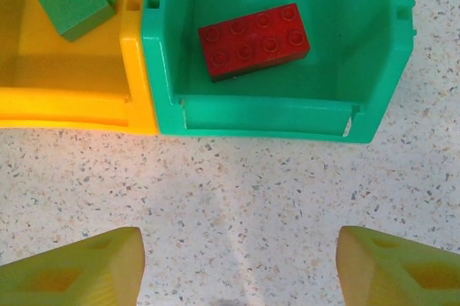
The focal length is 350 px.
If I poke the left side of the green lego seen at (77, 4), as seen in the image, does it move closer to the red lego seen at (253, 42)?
yes
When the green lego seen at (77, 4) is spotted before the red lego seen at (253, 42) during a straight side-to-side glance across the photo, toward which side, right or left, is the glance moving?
right
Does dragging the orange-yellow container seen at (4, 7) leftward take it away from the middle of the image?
yes
